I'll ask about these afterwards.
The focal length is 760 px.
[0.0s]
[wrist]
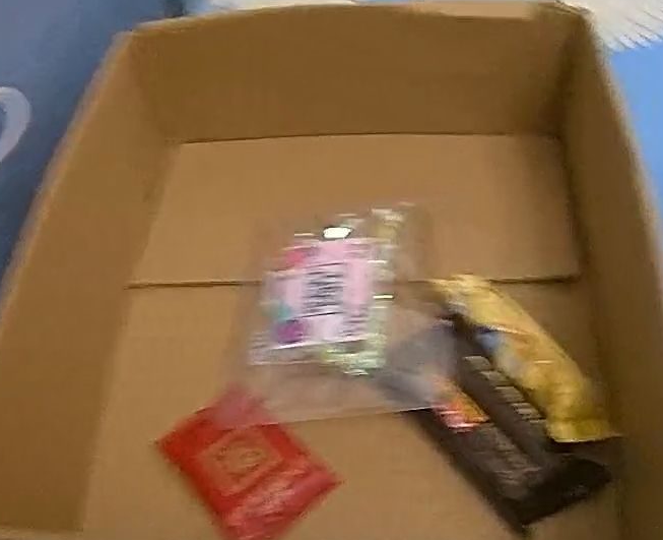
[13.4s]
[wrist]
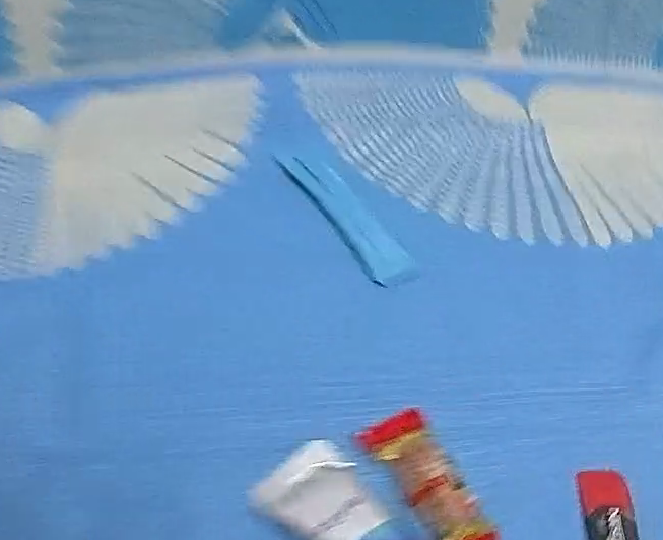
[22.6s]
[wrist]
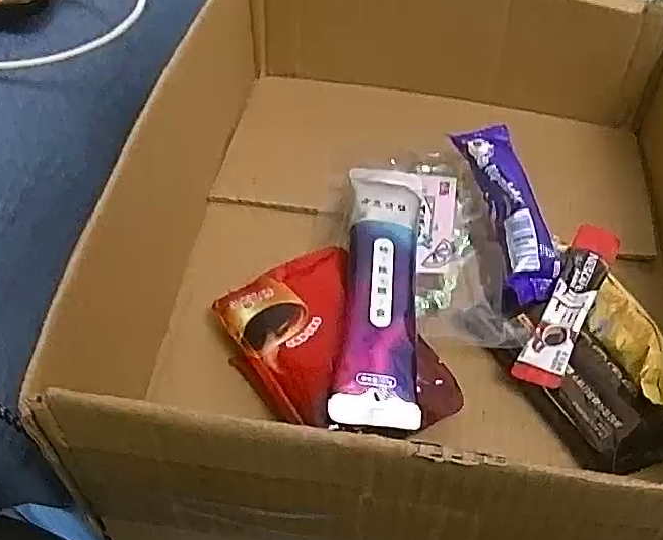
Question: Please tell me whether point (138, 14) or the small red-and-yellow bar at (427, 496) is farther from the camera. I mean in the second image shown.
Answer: That's point (138, 14).

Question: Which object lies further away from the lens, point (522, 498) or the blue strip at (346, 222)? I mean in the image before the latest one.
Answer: Probably the blue strip at (346, 222).

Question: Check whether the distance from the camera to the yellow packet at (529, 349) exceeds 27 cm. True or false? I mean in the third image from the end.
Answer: true

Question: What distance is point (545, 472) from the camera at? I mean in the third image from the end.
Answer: It's about 31.4 cm away.

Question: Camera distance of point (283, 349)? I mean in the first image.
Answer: Depth: 37.6 cm.

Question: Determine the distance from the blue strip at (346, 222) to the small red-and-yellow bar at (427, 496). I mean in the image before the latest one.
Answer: Roughly 15.9 cm.

